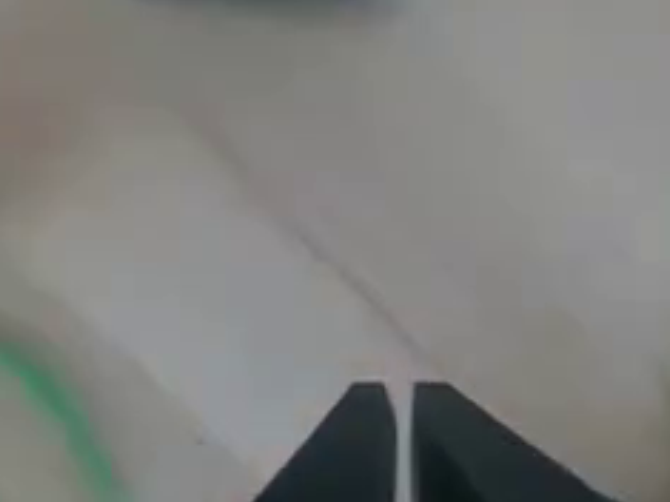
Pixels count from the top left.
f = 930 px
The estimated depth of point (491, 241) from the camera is 19.7 cm.
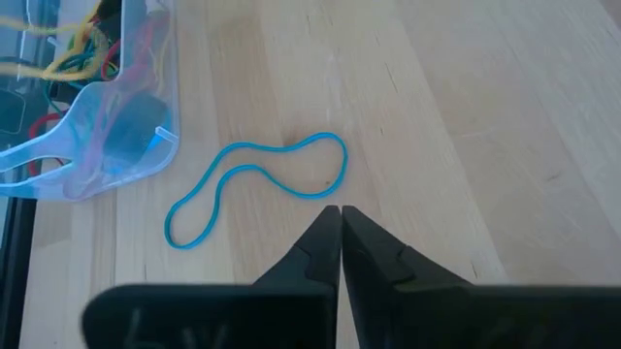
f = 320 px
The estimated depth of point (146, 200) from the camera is 22.7 cm.
